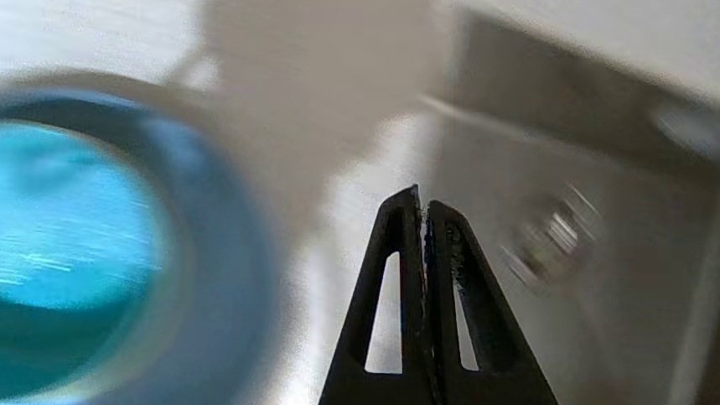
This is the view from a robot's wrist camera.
(1) which one closer to camera, pixel (76, 86) or pixel (609, 38)?
(1) pixel (76, 86)
(2) pixel (609, 38)
Solution: (1)
(2) I need to know if pixel (247, 87) is closer than 16 centimeters to the camera.
(1) Yes
(2) No
Solution: (2)
(3) How far do you reckon pixel (682, 63) is from the teal bowl seen at (19, 260)?
(1) 43.7 centimeters
(2) 20.0 centimeters
(3) 64.5 centimeters
(4) 29.6 centimeters
Solution: (1)
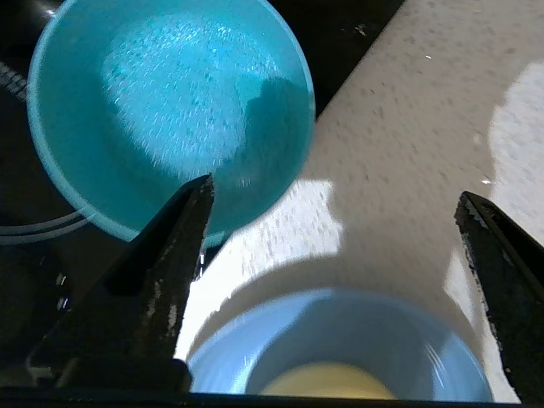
(4) I need to know if the teal bowl seen at (165, 107) is closer than 40 centimeters to the camera.
(1) No
(2) Yes
Solution: (2)
(5) How far do you reckon pixel (330, 232) is from the teal bowl seen at (165, 107)?
(1) 6.1 centimeters
(2) 11.1 centimeters
Solution: (2)
